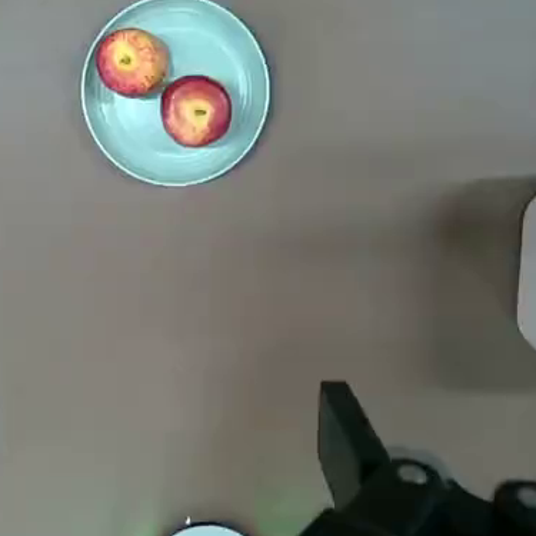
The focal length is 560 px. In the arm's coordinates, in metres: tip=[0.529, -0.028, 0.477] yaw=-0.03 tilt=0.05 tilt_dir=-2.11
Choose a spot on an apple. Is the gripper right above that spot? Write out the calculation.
Apple: pixel (193, 102)
Going straight down, the gripper lands at: (198, 182)
Error right in the image: about -0.003 m
Error up in the image: about 0.088 m
Image right, in the arm's axes = (cos(yaw), sin(yaw)) = (cos(-0.03), sin(-0.03)) = (1.000, -0.030)
Image up, in the arm's axes = (-sin(yaw), cos(yaw)) = (0.030, 1.000)
Move = error right * image right + error up * image up = -0.003 * (1.000, -0.030) + 0.088 * (0.030, 1.000) = (0.000, 0.088) m
Goal = tip + move = (0.529, -0.028) + (0.000, 0.088) = (0.529, 0.060) m
Distance to move = sqrt(0.000^2 + 0.088^2) = 0.088 m
Lined up (within 0.02 m)? 0.088 >= 0.02, so no
